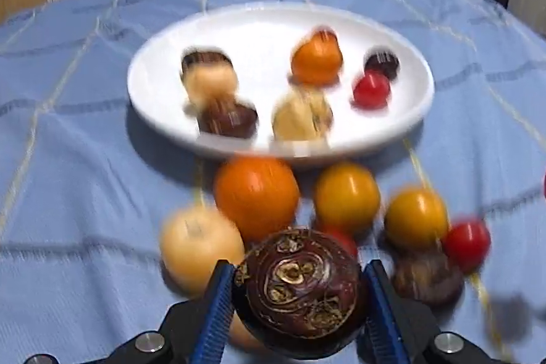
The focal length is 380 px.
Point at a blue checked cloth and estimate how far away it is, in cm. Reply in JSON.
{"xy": [41, 256], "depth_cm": 19.3}
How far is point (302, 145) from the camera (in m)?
0.237
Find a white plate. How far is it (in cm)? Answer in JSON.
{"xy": [260, 36], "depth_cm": 38.2}
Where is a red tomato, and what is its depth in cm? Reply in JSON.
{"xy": [466, 243], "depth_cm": 19.4}
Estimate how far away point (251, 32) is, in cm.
38.3
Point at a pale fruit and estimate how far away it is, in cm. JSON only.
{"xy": [198, 237], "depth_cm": 17.9}
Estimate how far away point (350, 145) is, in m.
0.226
